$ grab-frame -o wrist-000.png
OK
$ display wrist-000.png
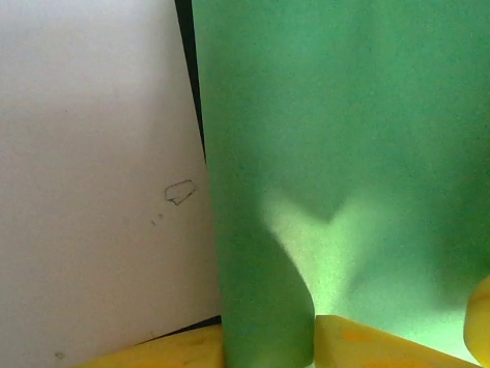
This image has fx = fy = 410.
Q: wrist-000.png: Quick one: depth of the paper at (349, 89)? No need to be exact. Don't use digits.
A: Nine centimetres
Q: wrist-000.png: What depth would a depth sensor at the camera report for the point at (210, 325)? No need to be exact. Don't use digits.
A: Nine centimetres
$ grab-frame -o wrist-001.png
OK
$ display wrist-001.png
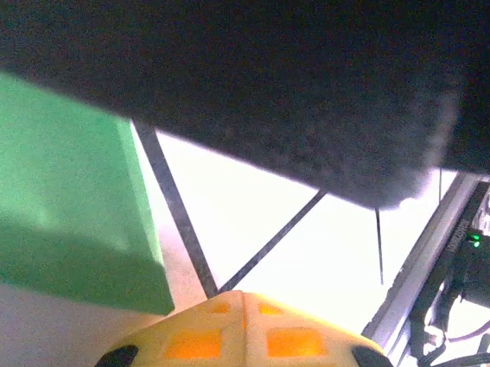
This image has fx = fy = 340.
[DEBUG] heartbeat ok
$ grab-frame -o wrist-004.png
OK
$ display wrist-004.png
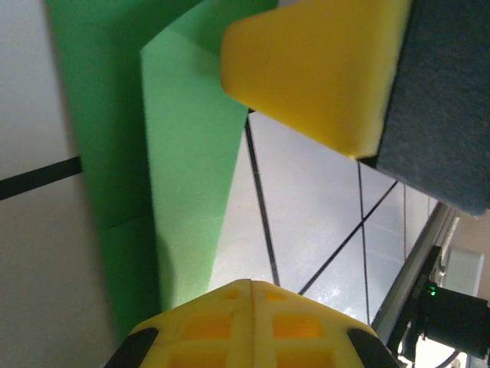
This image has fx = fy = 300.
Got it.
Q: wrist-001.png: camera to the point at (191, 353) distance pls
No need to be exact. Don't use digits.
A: Seven centimetres
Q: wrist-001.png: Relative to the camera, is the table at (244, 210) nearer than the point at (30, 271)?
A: No
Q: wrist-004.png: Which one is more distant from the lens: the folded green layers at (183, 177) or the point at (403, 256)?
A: The point at (403, 256)
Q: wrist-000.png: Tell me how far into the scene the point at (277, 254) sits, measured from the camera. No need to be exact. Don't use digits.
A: Nine centimetres
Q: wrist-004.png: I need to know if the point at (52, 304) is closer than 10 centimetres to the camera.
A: Yes
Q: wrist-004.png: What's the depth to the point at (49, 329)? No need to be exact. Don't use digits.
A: Seven centimetres
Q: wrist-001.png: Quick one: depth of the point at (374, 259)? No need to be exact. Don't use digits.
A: Eighteen centimetres
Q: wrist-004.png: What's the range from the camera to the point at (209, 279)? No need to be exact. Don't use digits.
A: Eleven centimetres
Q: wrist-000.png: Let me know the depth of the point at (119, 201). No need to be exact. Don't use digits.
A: Eight centimetres
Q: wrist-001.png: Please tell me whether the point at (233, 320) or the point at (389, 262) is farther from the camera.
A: The point at (389, 262)
